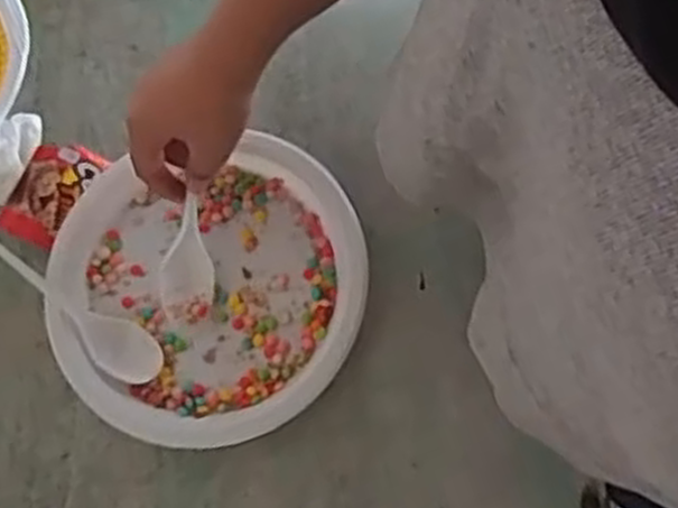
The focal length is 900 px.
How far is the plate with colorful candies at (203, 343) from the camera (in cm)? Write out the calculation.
Edges: (44, 276), (369, 276)
Real span ≈ 21.4 cm
Span in the image = 369 − 44 = 325 px
Distance = focal length × real span / span in the image = 900 × 21.4 / 325 = 59.3 cm
